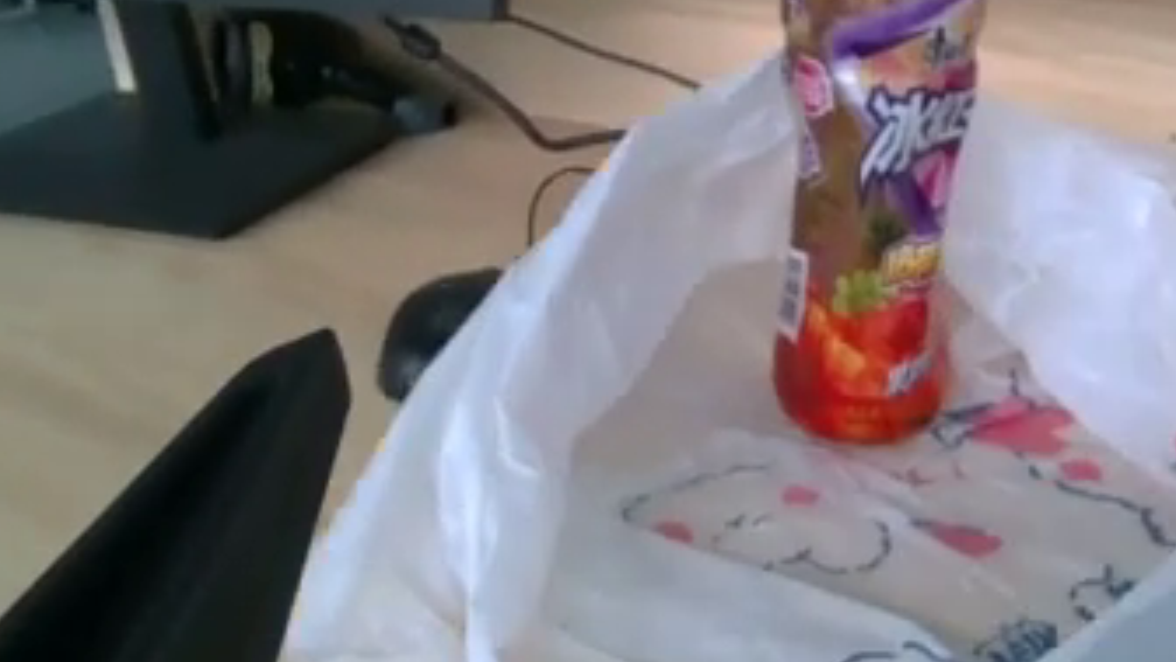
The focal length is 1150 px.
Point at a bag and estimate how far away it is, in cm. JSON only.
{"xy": [691, 653], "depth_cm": 32.8}
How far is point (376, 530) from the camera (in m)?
0.32
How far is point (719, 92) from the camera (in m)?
0.42
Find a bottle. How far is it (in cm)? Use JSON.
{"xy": [876, 131], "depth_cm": 36.1}
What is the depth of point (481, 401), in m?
0.34
